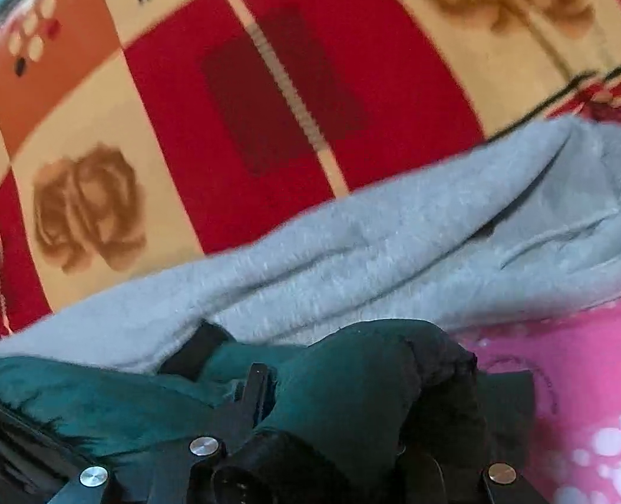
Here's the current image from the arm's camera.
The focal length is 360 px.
point (196,269) distance to camera: 323 millimeters
point (307,493) depth from viewpoint: 62 millimeters
point-to-point distance point (300,64)–point (27,159): 388 millimeters
sensor-to-point (531,162) distance: 218 millimeters
point (472,208) depth value: 229 millimeters
point (300,64) vs point (27,159) farther: Point (27,159)
depth at point (253,181): 323 millimeters
